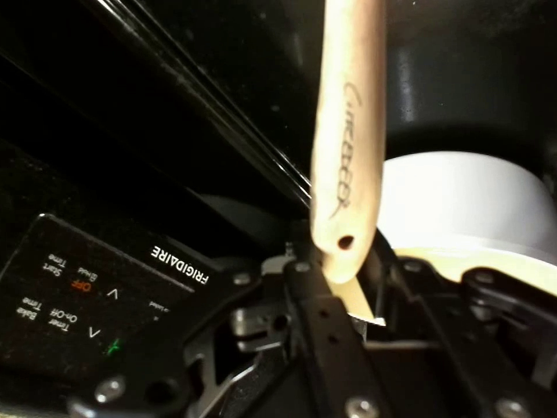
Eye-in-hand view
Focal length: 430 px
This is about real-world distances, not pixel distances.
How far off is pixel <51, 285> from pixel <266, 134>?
It's about 25.5 cm.
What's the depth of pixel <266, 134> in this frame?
44.2 cm or so.
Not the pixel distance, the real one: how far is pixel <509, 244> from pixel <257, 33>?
Best guess: 25.6 cm.
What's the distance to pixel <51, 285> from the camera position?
I'd estimate 26.4 cm.
